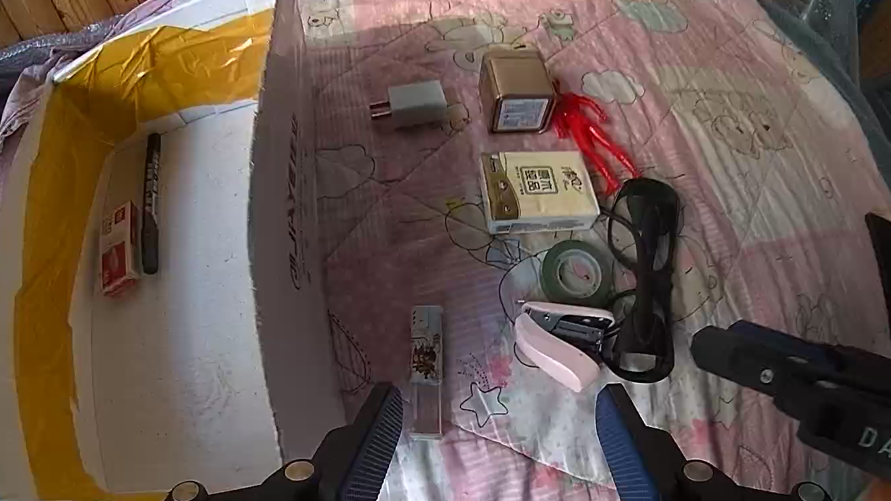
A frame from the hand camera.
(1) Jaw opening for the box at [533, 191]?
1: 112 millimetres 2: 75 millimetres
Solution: 2
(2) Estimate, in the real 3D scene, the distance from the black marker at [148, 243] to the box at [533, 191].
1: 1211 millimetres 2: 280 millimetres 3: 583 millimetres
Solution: 2
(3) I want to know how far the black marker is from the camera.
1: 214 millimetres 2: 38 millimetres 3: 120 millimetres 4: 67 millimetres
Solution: 1
